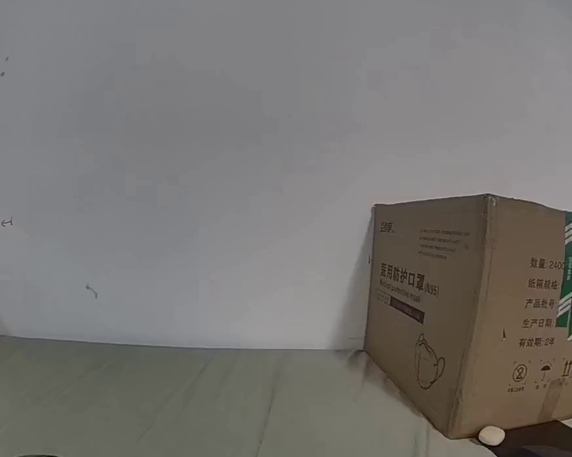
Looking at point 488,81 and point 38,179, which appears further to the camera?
point 488,81

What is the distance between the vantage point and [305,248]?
121.8cm

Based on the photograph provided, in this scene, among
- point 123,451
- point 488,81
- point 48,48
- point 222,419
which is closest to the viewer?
point 123,451

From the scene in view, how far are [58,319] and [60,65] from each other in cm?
88.7

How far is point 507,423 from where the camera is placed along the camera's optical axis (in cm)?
65.0

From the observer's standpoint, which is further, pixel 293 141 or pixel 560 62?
pixel 560 62

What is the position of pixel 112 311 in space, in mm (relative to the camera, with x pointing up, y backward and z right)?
(-263, -1128, -575)

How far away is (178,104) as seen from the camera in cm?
115.4

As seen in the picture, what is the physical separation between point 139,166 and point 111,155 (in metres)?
0.11

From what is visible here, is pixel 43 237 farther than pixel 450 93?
No

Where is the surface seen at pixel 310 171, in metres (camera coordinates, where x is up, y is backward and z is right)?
(0.188, -1.216, 0.081)

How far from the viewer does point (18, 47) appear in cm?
106.1

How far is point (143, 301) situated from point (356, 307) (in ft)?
2.36

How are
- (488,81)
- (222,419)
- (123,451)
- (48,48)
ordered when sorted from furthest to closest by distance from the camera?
1. (488,81)
2. (48,48)
3. (222,419)
4. (123,451)

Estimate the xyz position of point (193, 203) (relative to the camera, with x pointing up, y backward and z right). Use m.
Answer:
(0.083, -1.166, -0.293)

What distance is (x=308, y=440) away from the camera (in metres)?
0.63

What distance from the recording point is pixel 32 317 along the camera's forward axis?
1.08 meters

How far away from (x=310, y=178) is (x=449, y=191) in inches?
20.30

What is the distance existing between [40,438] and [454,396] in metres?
0.82

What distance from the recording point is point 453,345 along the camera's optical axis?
696 millimetres

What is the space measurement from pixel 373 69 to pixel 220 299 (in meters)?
0.95

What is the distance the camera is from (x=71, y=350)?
981 millimetres

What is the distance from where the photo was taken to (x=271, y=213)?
3.937 ft
